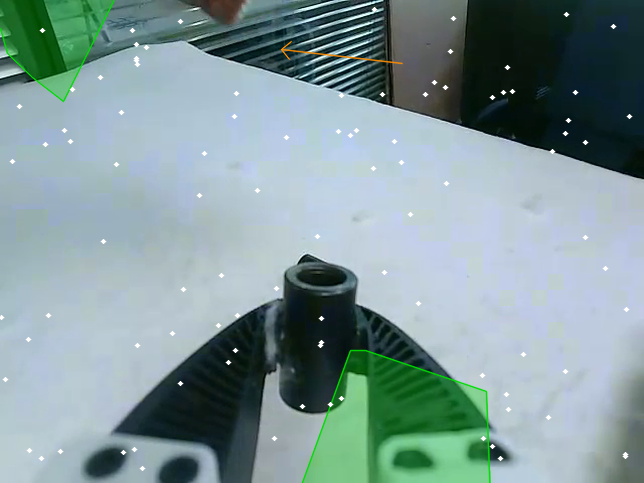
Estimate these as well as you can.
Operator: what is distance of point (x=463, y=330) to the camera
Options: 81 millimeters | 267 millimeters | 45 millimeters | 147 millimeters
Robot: 267 millimeters
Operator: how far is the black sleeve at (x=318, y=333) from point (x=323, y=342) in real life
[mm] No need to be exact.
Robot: 3 millimeters
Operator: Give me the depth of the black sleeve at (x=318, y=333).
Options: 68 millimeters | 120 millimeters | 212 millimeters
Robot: 120 millimeters
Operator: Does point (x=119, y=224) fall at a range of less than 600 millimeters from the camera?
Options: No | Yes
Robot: Yes
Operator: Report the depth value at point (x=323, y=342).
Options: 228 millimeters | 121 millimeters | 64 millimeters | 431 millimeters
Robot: 121 millimeters
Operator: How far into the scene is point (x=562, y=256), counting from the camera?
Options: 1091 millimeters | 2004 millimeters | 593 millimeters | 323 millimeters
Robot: 323 millimeters
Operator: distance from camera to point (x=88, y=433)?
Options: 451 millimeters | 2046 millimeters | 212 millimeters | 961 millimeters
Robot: 212 millimeters
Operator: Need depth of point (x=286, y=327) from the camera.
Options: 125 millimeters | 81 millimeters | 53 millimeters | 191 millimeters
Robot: 125 millimeters
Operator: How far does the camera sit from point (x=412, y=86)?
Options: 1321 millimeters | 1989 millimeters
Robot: 1321 millimeters
